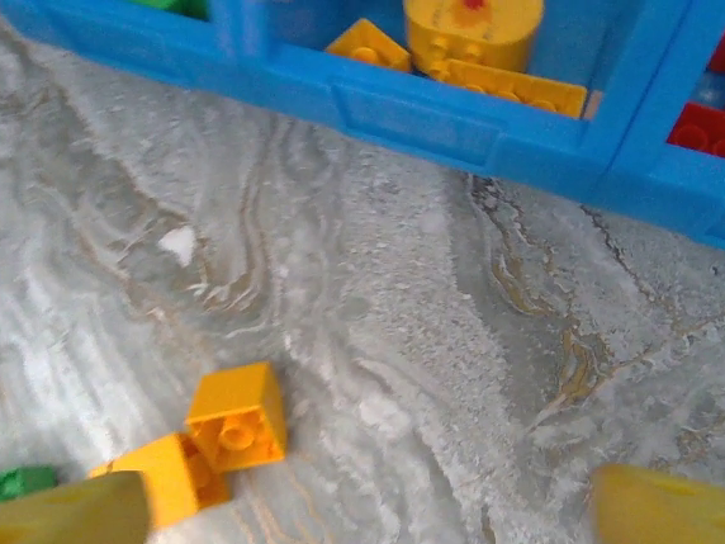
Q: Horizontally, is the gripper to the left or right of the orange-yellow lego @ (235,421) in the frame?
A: right
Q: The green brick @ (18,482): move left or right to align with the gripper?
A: right
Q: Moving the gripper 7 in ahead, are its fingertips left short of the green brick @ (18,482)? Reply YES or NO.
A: NO
